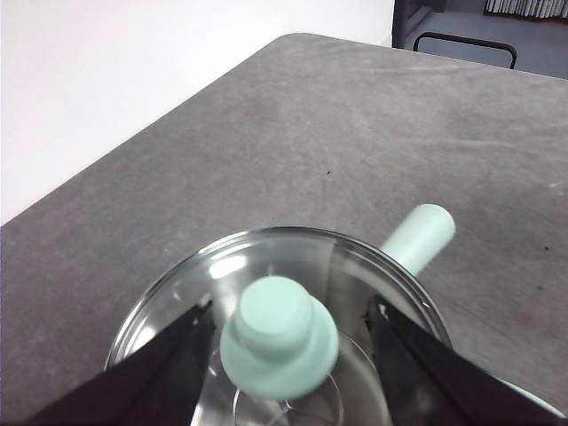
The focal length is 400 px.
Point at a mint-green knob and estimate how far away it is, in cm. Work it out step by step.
Position in the image: (279, 337)
Opposite edges: (250, 394), (308, 295)
Size in pixels = sqrt((308 - 250)^2 + (394 - 295)^2) = 115 px
Physical size ≈ 4.4 cm
Depth = focal length * physical size / size in pixels = 400 * 4.4 / 115 = 15.3 cm
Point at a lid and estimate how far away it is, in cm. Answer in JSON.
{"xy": [340, 270], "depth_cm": 23.5}
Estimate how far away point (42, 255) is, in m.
0.428
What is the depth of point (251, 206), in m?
0.464
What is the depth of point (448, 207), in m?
0.447
